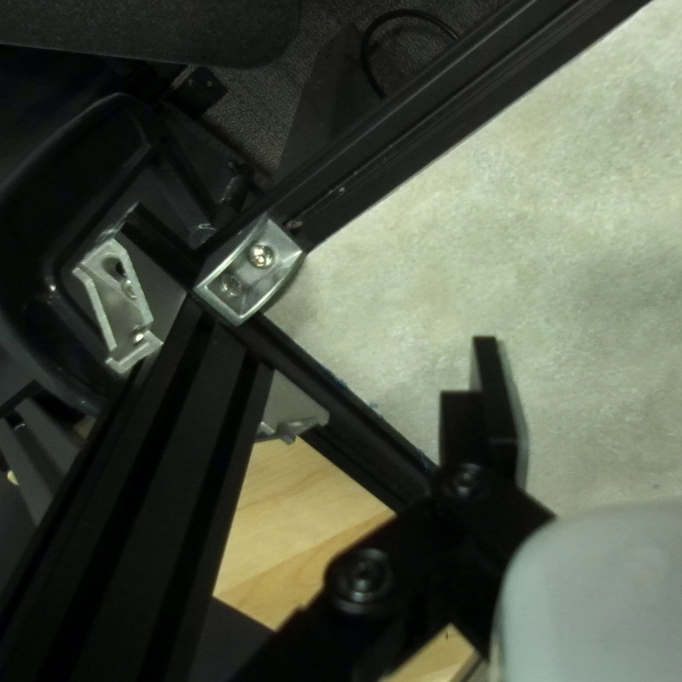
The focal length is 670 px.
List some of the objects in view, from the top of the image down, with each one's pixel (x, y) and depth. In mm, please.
silver metal corner bracket: [238, 280]; 225 mm
silver metal corner bracket: [124, 317]; 204 mm
silver metal corner bracket: [288, 412]; 234 mm

